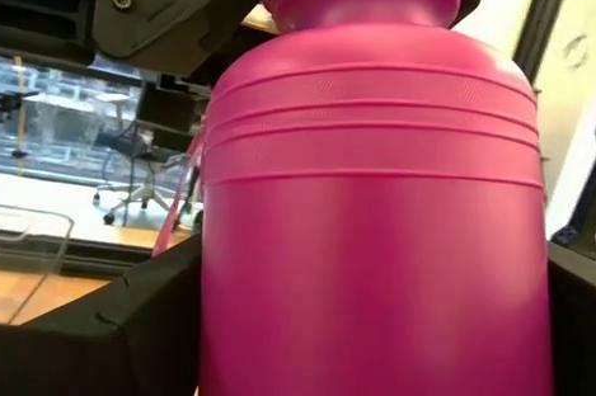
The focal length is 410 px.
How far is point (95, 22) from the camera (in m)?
0.125
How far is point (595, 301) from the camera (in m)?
0.069
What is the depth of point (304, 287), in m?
0.064
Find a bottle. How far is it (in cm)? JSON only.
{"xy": [376, 248], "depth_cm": 6.3}
